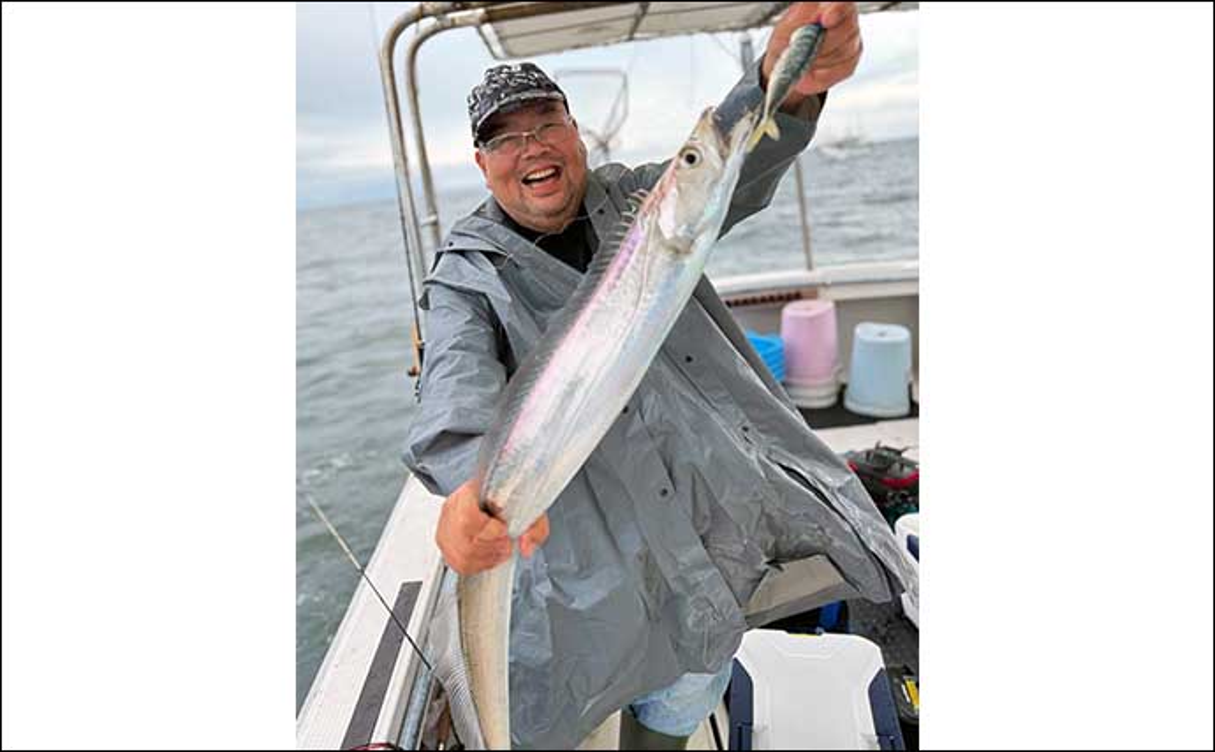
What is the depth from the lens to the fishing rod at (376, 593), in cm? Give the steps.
Edge pixels: (304, 493), (433, 670)
Actual size across the line of sight ≈ 28.0 cm
Apparent size = √((433 − 304)² + (670 − 493)²) = 219 px
Focal length ≈ 700 px
Depth = focal length × actual size / apparent size = 700 × 28.0 / 219 = 89.5 cm
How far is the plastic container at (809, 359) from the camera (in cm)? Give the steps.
Edge pixels: (809, 298), (811, 408)
Actual size across the line of sight ≈ 38.2 cm
Apparent size = √((811 − 809)² + (408 − 298)²) = 110 px
Depth = focal length × actual size / apparent size = 700 × 38.2 / 110 = 243.1 cm
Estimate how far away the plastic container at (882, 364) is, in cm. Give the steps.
Edge pixels: (877, 322), (877, 418)
Actual size across the line of sight ≈ 28.9 cm
Apparent size = 418 − 322 = 96 px
Depth = focal length × actual size / apparent size = 700 × 28.9 / 96 = 210.7 cm
